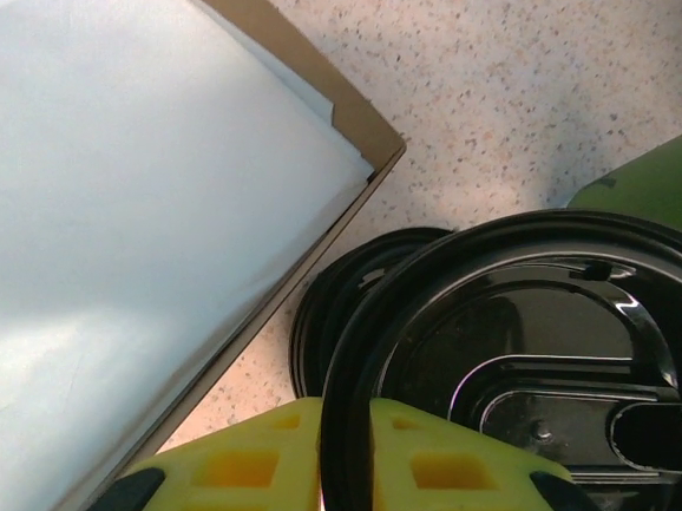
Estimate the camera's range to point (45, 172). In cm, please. 16.0 cm
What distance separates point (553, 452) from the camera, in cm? 11.0 cm
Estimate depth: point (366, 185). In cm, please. 18.0 cm
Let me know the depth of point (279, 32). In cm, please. 15.5 cm
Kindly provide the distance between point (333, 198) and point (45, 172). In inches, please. 4.1 in
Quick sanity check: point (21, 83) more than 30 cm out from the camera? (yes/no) No
